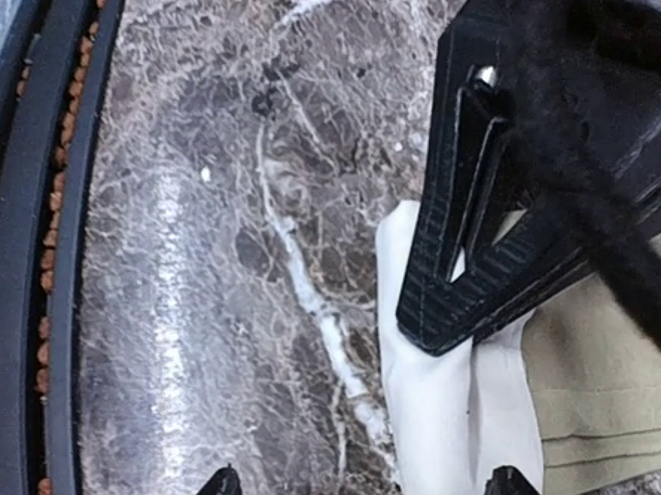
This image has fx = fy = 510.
Between pixel 576,79 and pixel 335,457, the nearer to the camera turns out to be pixel 576,79.
As the crow flies, pixel 307,476 to pixel 362,301 is 5.2 centimetres.
From where the picture was taken, pixel 375,73 is about 18.0 centimetres away.
From where the picture was taken, pixel 362,301 is about 14.6 centimetres away.
Looking through the camera, pixel 280,165 is about 16.4 centimetres away.
